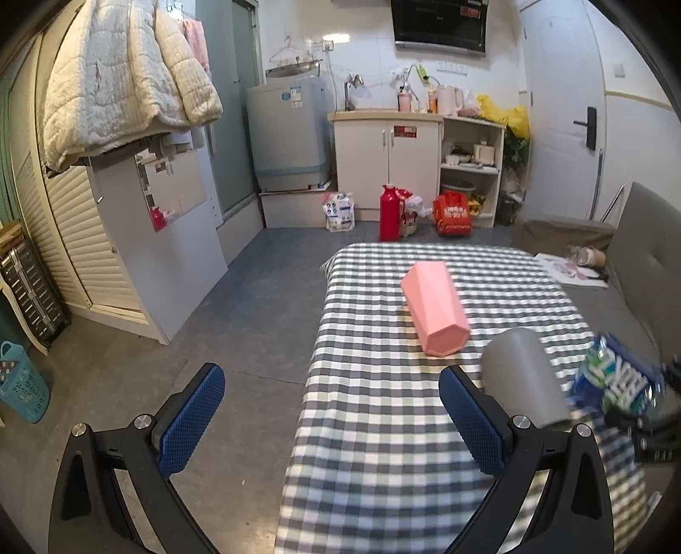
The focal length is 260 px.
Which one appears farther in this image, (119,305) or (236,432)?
(119,305)

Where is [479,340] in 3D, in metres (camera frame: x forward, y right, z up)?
(0.261, 0.169, -0.056)

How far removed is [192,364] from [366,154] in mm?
1560

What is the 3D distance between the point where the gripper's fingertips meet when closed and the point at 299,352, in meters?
0.832

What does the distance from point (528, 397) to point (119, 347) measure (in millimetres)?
1468

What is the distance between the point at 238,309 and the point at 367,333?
985mm

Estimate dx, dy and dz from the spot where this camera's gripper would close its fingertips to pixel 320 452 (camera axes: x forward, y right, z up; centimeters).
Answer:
(5.4, -0.8, -9.6)

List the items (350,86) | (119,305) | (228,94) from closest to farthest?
(119,305) → (228,94) → (350,86)

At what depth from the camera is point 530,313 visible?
28.2 centimetres

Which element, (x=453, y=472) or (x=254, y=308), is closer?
(x=453, y=472)

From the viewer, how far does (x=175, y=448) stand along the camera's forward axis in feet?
0.201

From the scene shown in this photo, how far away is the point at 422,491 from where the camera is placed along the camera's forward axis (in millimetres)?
148

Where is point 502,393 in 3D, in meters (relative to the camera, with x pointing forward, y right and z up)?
(0.160, 0.133, -0.079)

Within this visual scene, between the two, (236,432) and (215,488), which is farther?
(236,432)

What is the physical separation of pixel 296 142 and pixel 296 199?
0.409 meters

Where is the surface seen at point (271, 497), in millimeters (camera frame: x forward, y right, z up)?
(513, -155, -536)

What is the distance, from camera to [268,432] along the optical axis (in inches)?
26.76

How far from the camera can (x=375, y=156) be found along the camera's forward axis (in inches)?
60.88

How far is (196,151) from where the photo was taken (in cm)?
104.3

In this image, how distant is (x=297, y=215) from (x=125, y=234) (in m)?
1.251

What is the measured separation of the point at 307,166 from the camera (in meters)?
1.592

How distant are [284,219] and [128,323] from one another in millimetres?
1277

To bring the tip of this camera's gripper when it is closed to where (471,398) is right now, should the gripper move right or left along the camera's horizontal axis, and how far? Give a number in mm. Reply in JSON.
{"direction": "right", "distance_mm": 51}

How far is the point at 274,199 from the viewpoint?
5.819 ft

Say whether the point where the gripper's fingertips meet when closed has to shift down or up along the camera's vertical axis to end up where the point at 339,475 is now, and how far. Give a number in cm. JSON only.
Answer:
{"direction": "down", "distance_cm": 10.8}

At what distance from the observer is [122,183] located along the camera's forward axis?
65.8 centimetres

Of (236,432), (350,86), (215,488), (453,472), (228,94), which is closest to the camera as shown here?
(453,472)
